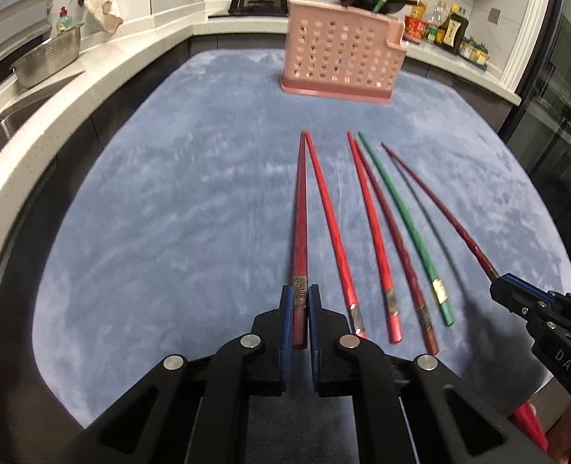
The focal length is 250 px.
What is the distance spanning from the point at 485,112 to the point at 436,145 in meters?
0.85

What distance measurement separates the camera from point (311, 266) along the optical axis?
0.609 feet

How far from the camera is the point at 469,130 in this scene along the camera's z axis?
35.5cm

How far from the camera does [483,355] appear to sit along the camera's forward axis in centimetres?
14.2

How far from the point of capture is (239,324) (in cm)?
15.8

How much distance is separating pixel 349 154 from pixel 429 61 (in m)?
0.72

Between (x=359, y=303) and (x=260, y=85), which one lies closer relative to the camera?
(x=359, y=303)

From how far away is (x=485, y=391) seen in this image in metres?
0.12

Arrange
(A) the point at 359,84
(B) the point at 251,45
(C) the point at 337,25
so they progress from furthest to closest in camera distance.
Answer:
(B) the point at 251,45 → (A) the point at 359,84 → (C) the point at 337,25

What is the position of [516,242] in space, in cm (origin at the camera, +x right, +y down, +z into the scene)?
(28.1, 1.5, 21.1)

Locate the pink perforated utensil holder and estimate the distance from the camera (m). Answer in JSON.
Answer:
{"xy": [339, 54], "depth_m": 0.289}

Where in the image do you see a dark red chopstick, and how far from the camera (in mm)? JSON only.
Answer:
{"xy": [300, 223], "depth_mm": 198}

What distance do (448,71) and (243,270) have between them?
0.96 metres

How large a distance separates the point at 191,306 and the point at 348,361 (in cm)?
12.6

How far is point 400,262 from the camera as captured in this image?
0.19m

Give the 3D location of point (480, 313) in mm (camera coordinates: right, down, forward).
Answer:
(170, 73, 164)

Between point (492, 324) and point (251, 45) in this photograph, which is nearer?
point (492, 324)

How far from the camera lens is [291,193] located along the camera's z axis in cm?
22.4

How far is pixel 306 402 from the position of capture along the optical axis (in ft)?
0.43

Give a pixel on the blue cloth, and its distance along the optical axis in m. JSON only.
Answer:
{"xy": [156, 206], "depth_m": 0.207}
